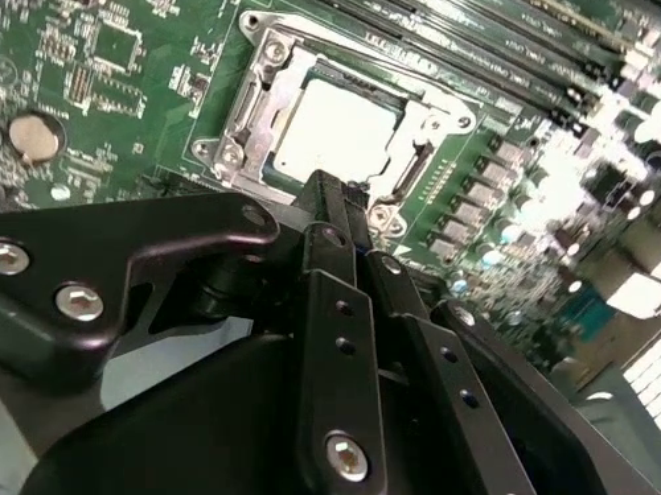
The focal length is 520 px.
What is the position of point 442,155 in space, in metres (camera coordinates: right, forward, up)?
(0.047, 0.226, 0.040)

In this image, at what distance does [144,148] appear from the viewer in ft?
0.714

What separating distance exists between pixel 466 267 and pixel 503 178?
0.166ft

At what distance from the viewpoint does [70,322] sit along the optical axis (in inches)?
2.55

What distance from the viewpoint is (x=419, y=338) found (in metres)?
0.099

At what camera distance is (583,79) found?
206 millimetres

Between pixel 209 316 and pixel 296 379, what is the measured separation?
38 millimetres

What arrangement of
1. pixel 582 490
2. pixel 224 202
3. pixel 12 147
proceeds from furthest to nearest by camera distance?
pixel 12 147 → pixel 224 202 → pixel 582 490

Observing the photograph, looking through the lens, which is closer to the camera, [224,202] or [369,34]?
[224,202]

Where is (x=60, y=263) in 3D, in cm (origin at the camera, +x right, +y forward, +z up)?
(-3.9, 7.2, -0.2)

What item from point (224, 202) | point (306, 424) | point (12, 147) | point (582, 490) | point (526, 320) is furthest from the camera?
point (526, 320)

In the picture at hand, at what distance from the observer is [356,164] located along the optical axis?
0.715ft

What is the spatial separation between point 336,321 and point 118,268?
36 millimetres

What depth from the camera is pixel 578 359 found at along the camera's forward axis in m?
0.264

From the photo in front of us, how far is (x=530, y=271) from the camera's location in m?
0.261

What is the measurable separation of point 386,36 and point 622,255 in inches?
5.69

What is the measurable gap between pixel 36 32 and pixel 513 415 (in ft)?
0.678

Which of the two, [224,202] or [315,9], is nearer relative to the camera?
[224,202]

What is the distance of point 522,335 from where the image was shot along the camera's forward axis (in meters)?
0.285

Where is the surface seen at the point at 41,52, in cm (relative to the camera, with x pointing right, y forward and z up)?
(-11.3, 19.4, 7.7)

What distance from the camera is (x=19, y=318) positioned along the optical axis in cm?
6.2

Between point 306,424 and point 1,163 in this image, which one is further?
point 1,163

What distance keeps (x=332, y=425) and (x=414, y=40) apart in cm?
16.7
